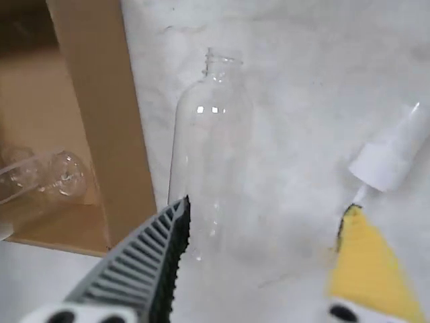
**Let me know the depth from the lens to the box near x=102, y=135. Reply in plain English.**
In this image, the depth of the box near x=102, y=135 is roughly 16.4 cm.

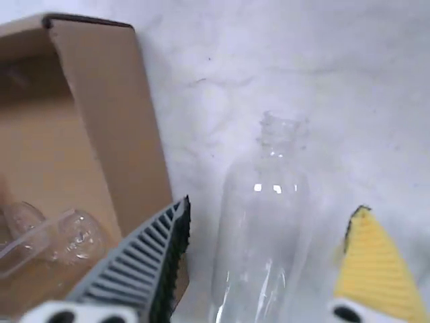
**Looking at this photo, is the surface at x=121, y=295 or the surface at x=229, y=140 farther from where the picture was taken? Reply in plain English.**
Between the surface at x=121, y=295 and the surface at x=229, y=140, the greater distance from the camera belongs to the surface at x=229, y=140.

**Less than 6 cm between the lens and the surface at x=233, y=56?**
Nope

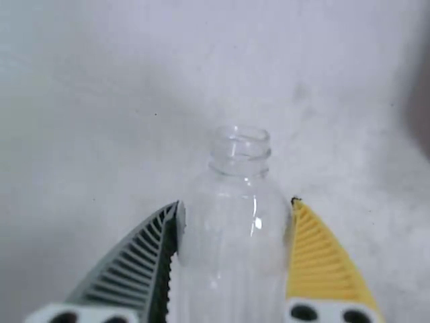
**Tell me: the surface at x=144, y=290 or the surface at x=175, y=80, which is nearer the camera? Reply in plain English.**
Of the surface at x=144, y=290 and the surface at x=175, y=80, the shallower in depth is the surface at x=144, y=290.

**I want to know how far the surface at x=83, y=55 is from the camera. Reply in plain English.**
Along the camera's viewing axis, the surface at x=83, y=55 is 17.0 cm out.

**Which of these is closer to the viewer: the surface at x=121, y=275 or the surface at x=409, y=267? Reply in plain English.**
In the depth comparison of the surface at x=121, y=275 and the surface at x=409, y=267, the closer one is the surface at x=121, y=275.

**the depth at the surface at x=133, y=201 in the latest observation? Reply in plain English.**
Seen from the camera, the surface at x=133, y=201 in the latest observation lies at a depth of 17.8 cm.

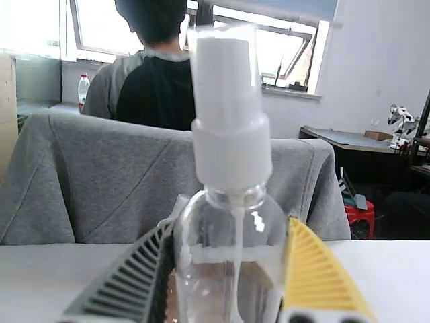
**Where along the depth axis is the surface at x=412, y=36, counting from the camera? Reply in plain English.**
From where the picture was taken, the surface at x=412, y=36 is about 254.0 cm away.

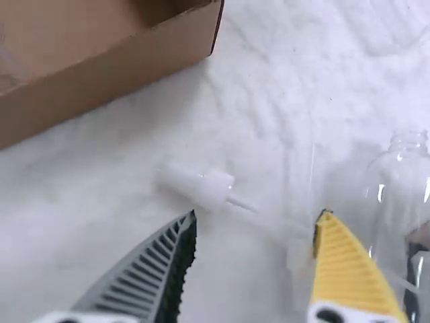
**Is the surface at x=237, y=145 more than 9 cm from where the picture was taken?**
Yep

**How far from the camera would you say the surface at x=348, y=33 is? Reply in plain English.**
The distance from the camera to the surface at x=348, y=33 is 20.0 cm.

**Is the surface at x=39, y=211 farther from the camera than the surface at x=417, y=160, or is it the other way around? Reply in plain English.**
As for the surface at x=39, y=211 and the surface at x=417, y=160, the farther away is the surface at x=417, y=160.

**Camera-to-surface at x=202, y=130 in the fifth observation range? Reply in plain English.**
The camera sees the surface at x=202, y=130 in the fifth observation at a depth of 17.5 cm.

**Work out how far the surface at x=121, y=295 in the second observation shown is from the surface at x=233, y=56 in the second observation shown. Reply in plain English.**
In the real scene, the surface at x=121, y=295 in the second observation shown and the surface at x=233, y=56 in the second observation shown are separated by 10.7 cm, point to point.

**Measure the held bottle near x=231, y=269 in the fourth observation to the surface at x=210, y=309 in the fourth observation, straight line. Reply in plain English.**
The held bottle near x=231, y=269 in the fourth observation and the surface at x=210, y=309 in the fourth observation sit about 1.8 cm from each other.

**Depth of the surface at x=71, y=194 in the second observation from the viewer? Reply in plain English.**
The distance from the camera to the surface at x=71, y=194 in the second observation is 20.3 cm.

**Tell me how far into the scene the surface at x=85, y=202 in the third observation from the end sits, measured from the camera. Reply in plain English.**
The surface at x=85, y=202 in the third observation from the end appears at a camera distance of 17.8 cm.

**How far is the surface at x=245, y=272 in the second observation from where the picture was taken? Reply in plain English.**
The image puts the surface at x=245, y=272 in the second observation at a depth of 17.2 cm.

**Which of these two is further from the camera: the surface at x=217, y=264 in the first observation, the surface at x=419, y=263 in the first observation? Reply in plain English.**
Depth comparison of the surface at x=217, y=264 in the first observation and the surface at x=419, y=263 in the first observation: the farther is the surface at x=217, y=264 in the first observation.

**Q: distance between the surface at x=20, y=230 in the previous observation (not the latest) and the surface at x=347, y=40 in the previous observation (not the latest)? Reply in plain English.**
Measured in 3D, the distance from the surface at x=20, y=230 in the previous observation (not the latest) to the surface at x=347, y=40 in the previous observation (not the latest) is 271.9 cm.

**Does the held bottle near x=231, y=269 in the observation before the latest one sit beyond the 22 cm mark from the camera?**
Nope

